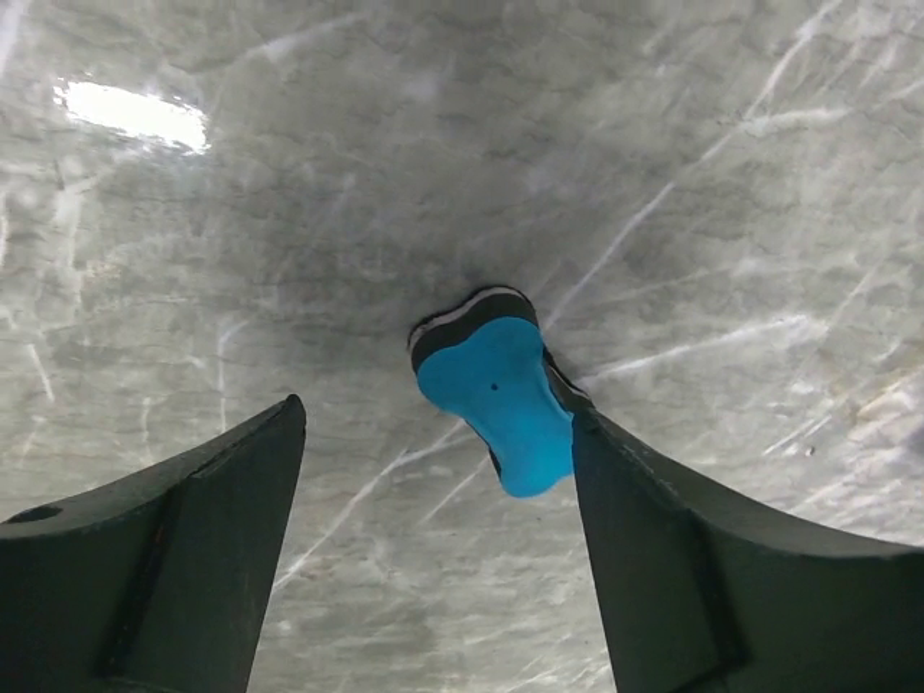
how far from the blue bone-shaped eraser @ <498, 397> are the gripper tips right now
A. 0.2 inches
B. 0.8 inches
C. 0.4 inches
B.
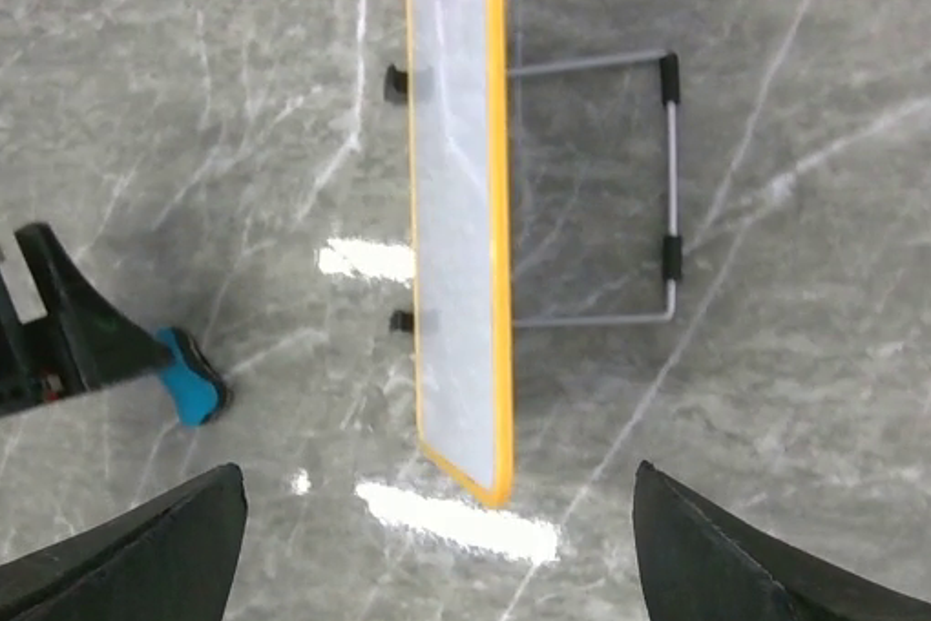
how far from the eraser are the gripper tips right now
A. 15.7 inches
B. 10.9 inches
A.
